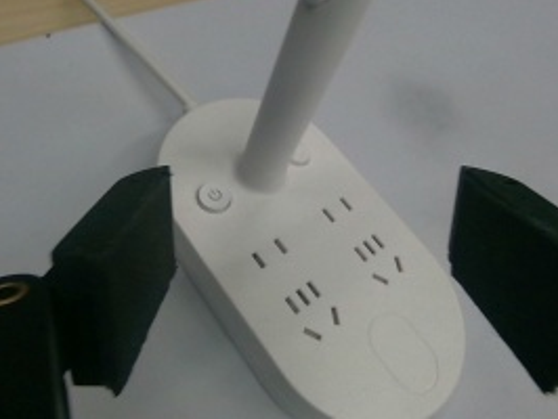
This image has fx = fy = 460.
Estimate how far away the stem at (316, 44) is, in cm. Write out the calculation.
Physical size ≈ 2.0 cm
Opposite edges: (287, 30), (342, 57)
Size in pixels = √((342 − 287)² + (57 − 30)²) = 61 px
Depth = focal length × physical size ÷ size in pixels = 460 × 2.0 ÷ 61 = 15.1 cm
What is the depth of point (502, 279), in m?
0.084
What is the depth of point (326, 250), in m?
0.212
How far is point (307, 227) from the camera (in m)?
0.216
